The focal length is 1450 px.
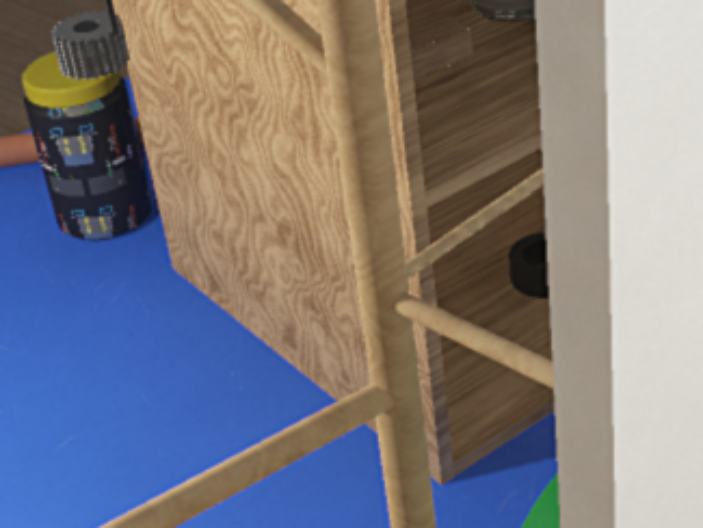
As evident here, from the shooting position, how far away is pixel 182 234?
102.0 centimetres

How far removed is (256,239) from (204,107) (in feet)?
0.292

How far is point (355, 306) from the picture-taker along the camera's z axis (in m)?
0.843

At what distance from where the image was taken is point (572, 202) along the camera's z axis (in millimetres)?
357

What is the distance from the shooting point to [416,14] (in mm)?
908

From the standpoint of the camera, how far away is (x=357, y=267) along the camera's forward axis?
0.545 m

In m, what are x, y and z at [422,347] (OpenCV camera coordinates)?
(0.039, 0.046, 0.796)

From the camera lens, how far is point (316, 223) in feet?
2.749

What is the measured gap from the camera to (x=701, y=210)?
0.386 meters

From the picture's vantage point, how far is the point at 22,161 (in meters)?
1.197

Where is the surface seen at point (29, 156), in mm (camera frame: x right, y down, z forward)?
(-259, -87, 1195)

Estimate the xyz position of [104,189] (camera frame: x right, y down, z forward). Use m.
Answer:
(-0.179, -0.055, 1.074)

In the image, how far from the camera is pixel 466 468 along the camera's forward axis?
2.826 feet
